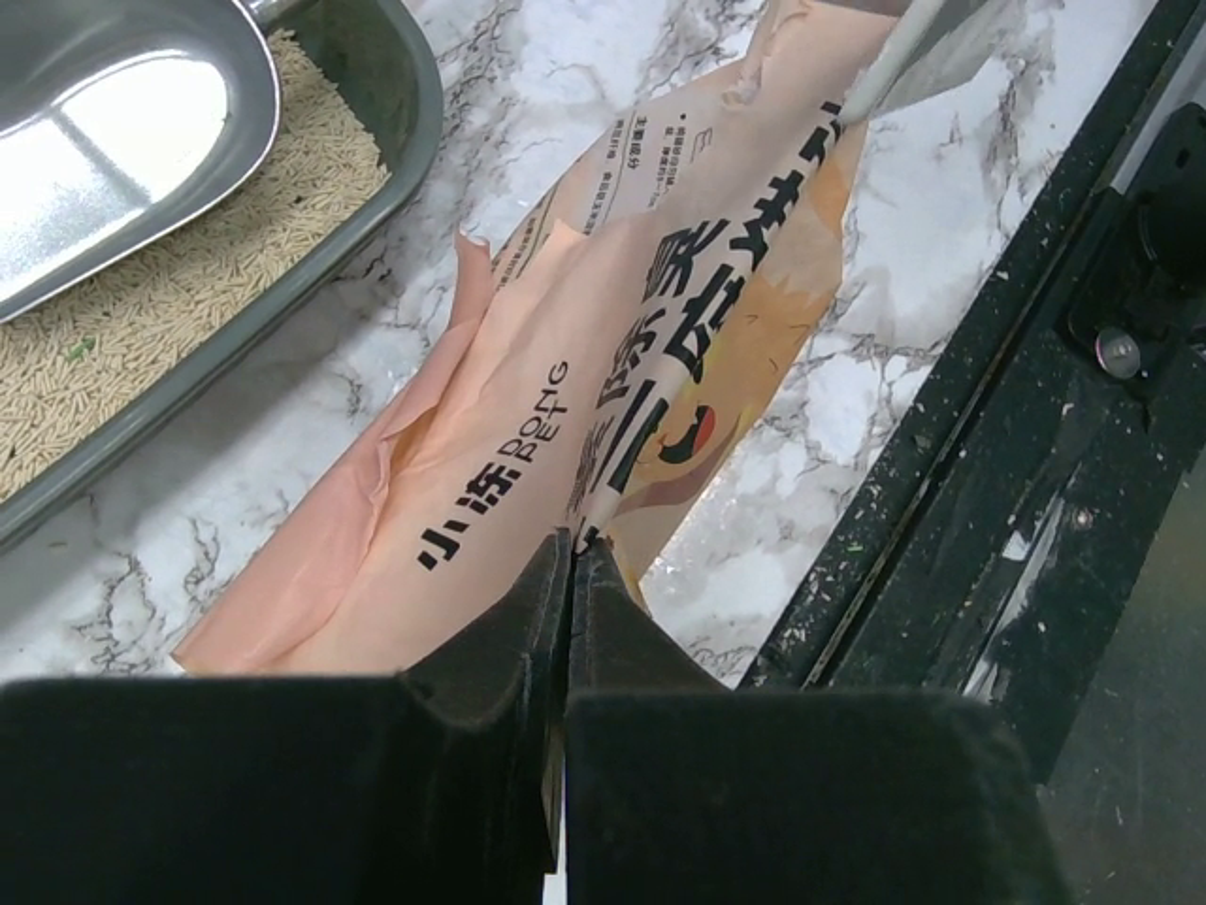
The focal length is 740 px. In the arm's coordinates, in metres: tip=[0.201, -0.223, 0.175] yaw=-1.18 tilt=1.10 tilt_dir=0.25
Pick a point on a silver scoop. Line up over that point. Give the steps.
Silver scoop: pixel (140, 104)
Spot straight below the gripper: (490, 586)
Gap right in the image ≈ -0.135 m
Gap up in the image ≈ 0.167 m
Image right, in the arm's axes = (cos(yaw), sin(yaw)) = (cos(-1.18), sin(-1.18)) = (0.381, -0.925)
Image up, in the arm's axes = (-sin(yaw), cos(yaw)) = (0.925, 0.381)
Move = gap right × image right + gap up × image up = -0.135 × (0.381, -0.925) + 0.167 × (0.925, 0.381) = (0.103, 0.189) m
Target = tip + move = (0.201, -0.223) + (0.103, 0.189) = (0.304, -0.034) m
Distance to move = √(0.103² + 0.189²) = 0.215 m
Lined up to begin with (within 0.02 m)? 0.215 ≥ 0.02, so no
